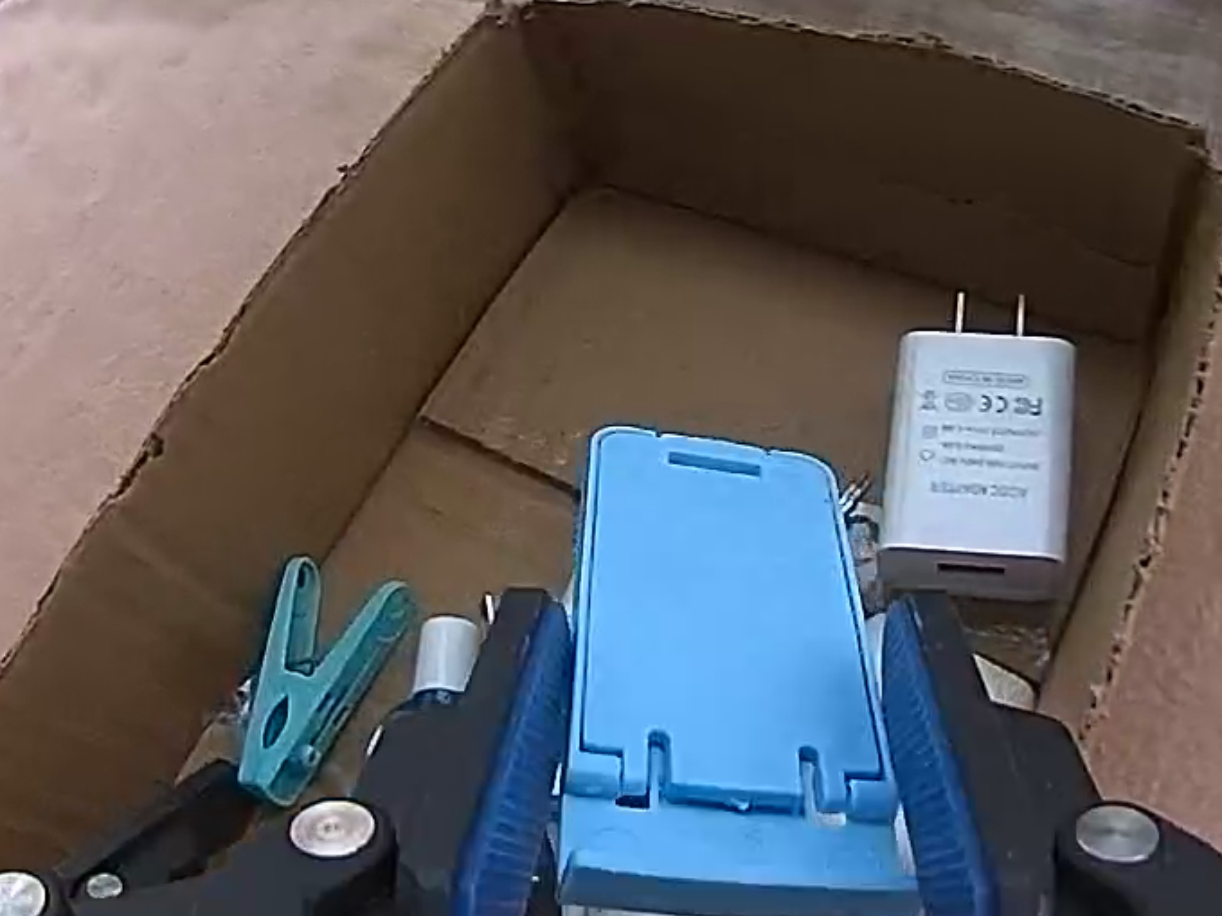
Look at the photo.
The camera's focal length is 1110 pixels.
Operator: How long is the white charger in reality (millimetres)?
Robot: 51 millimeters
